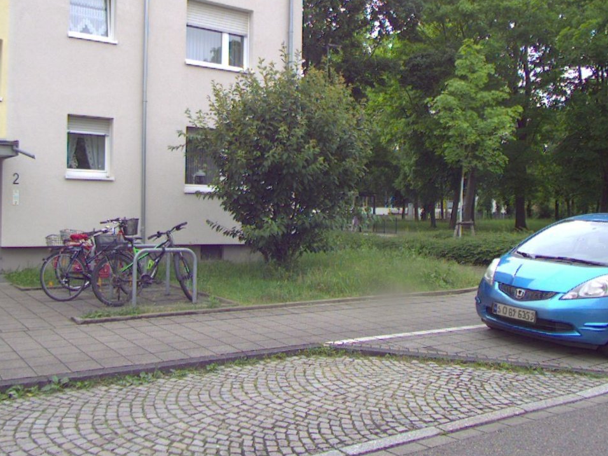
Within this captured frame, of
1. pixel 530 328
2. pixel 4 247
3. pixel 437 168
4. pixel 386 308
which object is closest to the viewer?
pixel 530 328

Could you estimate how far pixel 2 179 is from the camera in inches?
445

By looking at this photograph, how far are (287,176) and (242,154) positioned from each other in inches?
34.7

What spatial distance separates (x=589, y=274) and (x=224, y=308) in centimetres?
434

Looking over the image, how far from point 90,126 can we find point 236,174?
3.78 metres

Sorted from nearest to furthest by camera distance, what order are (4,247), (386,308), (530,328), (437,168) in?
(530,328)
(386,308)
(4,247)
(437,168)

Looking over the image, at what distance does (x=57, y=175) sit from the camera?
11938mm

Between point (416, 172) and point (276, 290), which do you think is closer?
point (276, 290)

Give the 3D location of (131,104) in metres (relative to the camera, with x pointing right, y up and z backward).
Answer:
(-3.66, 2.50, -12.85)

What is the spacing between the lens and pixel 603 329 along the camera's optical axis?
7.15m

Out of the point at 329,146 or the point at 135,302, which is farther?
the point at 329,146

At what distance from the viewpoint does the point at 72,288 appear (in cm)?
880

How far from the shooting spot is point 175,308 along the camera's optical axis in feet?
26.3

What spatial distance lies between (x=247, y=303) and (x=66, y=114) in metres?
6.24

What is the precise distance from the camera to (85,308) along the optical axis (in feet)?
24.7

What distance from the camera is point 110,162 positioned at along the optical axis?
1263 cm

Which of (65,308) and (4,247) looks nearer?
(65,308)

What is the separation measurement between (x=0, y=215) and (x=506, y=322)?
29.4ft

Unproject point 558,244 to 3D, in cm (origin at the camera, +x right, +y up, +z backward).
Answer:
(345, -21, -913)

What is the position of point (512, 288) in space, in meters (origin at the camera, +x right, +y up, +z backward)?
(2.33, -0.66, -7.53)

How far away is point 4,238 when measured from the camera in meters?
11.4

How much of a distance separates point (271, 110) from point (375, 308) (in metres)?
3.75

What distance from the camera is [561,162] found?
3212 cm
